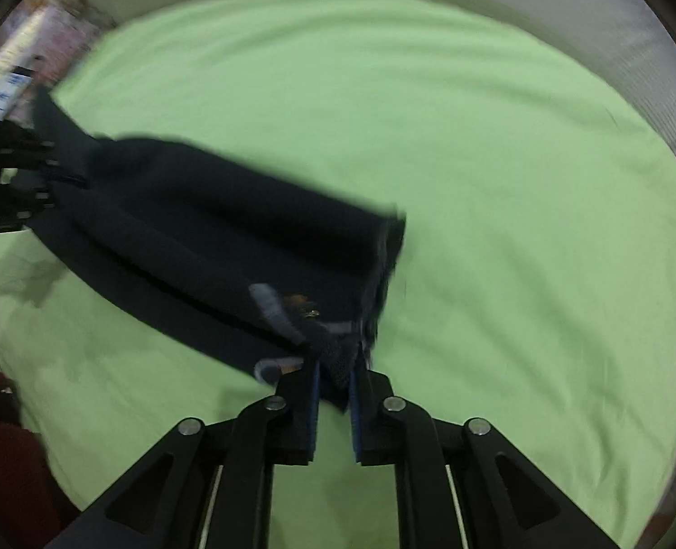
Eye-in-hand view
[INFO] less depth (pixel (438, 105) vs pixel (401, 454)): Pixel (401, 454)
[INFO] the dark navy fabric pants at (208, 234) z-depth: 6 inches
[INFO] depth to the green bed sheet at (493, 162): 6 inches
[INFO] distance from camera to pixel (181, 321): 5 inches
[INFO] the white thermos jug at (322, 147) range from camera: No white thermos jug in view
